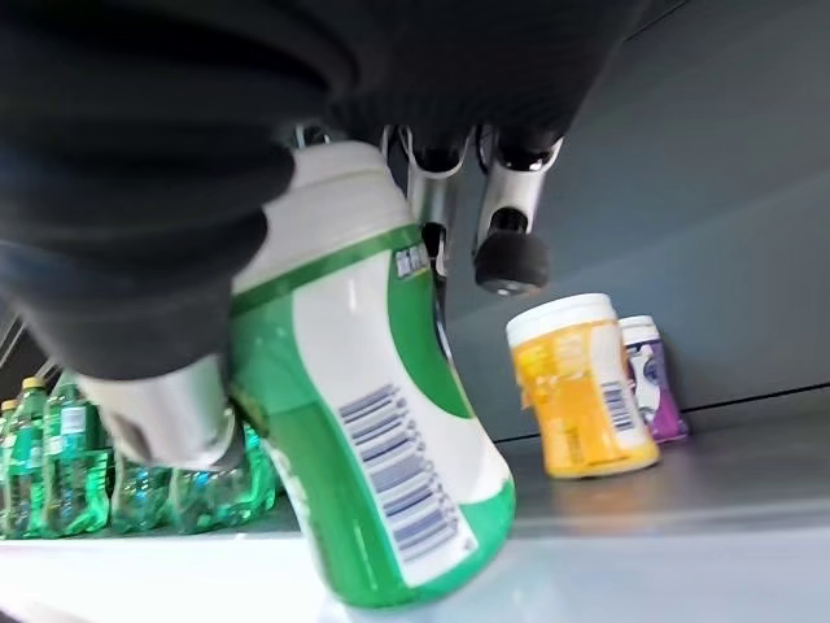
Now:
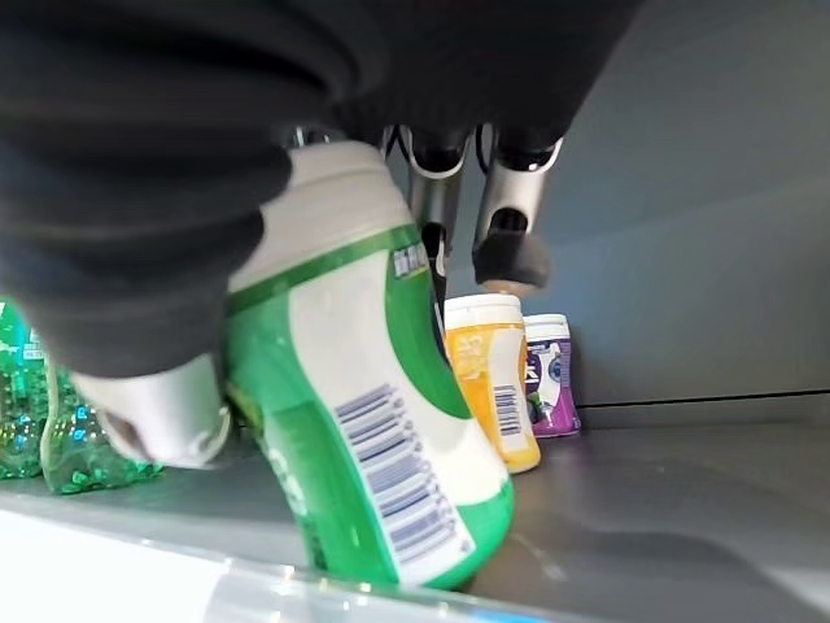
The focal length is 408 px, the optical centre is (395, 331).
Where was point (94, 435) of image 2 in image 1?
[214, 477]
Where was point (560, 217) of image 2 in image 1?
[624, 225]
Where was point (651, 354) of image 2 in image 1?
[751, 346]
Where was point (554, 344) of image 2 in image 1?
[645, 346]
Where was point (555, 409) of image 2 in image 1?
[658, 413]
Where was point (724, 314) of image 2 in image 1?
[822, 294]
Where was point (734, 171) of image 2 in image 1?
[799, 153]
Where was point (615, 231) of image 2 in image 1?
[685, 229]
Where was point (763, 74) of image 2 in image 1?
[806, 60]
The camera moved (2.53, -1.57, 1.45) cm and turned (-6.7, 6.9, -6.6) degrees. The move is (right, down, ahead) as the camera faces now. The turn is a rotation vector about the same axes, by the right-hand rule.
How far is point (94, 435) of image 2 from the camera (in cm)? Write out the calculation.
Same point in image 1: (214, 477)
Lens distortion: small
With the camera's turn undone = (214, 477) rotated by (6.7, -6.9, 6.6) degrees = (145, 408)
Parallax in x = 145 - 94 = 51 px
Pixels from centre = 145 - 395 = -250 px
Depth = (focal length · move right - pixels from centre · move ahead) / parallax = (408 · 2.53 - (-250) · 1.45) / 51 = (1032.24 - (-362.5)) / 51 = 1394.74 / 51 = 27.3 cm
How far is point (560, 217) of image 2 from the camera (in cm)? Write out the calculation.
Same point in image 1: (624, 225)
Lens distortion: small
With the camera's turn undone = (624, 225) rotated by (6.7, -6.9, 6.6) degrees = (582, 204)
Parallax in x = 582 - 560 = 22 px
Pixels from centre = 582 - 395 = 187 px
Depth = (focal length · move right - pixels from centre · move ahead) / parallax = (408 · 2.53 - 187 · 1.45) / 22 = (1032.24 - 271.15) / 22 = 761.09 / 22 = 34.6 cm
